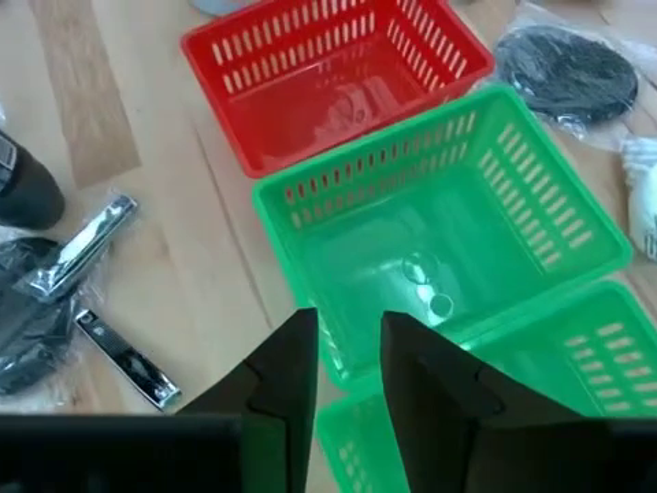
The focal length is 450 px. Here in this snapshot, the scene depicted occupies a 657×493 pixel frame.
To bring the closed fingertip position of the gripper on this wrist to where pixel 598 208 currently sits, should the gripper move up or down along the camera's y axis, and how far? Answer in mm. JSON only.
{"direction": "up", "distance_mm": 37}

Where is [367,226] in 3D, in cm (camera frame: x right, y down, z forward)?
(2.4, -1.2, 27.8)

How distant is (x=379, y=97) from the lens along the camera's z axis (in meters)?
0.31

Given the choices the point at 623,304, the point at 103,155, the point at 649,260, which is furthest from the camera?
the point at 103,155

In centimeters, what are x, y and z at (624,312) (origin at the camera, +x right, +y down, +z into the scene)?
(13.5, 3.0, 20.8)

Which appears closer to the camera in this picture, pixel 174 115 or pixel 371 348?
pixel 371 348

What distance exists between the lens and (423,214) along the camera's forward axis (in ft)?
0.92

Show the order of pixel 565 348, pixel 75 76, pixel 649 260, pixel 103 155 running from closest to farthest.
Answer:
pixel 565 348, pixel 649 260, pixel 103 155, pixel 75 76

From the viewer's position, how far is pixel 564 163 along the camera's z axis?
9.07 inches

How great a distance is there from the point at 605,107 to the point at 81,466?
34.6 centimetres

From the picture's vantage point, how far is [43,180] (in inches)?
10.01

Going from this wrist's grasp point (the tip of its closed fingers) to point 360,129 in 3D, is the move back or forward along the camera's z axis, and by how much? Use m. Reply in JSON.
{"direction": "forward", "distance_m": 0.129}

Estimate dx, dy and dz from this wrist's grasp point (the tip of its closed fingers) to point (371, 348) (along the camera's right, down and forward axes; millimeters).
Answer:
(19, 39, 143)

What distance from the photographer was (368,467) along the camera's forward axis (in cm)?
23.1

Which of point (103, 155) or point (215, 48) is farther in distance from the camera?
point (103, 155)

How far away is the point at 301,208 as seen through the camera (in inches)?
10.14

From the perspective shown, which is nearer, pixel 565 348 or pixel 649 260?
pixel 565 348

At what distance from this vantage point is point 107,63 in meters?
0.33

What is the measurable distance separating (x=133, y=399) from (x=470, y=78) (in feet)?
0.86

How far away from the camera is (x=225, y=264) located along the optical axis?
272 millimetres

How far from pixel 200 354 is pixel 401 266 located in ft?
0.42

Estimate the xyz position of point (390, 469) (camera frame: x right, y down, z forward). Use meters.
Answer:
(0.032, 0.116, 0.231)

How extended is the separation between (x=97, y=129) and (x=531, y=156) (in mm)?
284

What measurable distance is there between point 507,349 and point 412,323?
176 mm

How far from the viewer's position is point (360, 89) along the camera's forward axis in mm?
314

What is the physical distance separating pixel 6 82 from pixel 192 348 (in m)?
0.26

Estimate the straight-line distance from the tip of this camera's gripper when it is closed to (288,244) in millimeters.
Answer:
133
